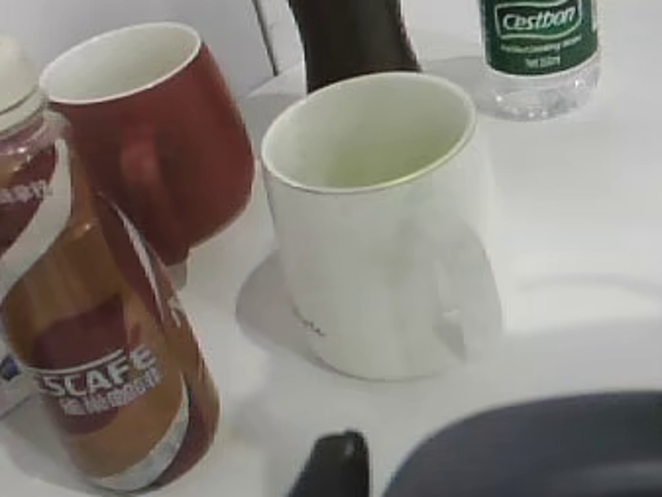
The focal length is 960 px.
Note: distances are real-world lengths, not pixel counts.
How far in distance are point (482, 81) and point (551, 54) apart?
7.5 cm

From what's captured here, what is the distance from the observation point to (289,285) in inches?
14.44

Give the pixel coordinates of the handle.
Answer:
(527, 460)

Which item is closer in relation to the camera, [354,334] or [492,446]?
[492,446]

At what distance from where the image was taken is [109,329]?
0.309 m

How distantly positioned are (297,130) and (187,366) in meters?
0.098

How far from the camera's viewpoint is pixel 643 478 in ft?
0.271

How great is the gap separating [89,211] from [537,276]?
187 mm

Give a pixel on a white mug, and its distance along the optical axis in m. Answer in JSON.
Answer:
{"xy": [380, 213], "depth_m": 0.320}

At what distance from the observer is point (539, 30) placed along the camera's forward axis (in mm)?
463

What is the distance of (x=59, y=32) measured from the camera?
50.6 centimetres

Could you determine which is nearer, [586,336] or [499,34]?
[586,336]

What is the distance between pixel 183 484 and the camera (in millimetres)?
348

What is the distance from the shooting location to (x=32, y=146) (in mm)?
281

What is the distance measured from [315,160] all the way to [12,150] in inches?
4.97

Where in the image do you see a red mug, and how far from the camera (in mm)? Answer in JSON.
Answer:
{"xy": [152, 134], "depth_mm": 434}

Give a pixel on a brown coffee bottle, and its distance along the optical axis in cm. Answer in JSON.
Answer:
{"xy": [85, 293], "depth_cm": 30.2}

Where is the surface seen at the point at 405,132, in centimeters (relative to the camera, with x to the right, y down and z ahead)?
(2.9, -4.5, 37.5)

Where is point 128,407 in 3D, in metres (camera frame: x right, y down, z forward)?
(-0.067, 0.053, 0.323)

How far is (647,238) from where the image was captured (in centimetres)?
40.0

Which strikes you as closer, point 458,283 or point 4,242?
point 4,242
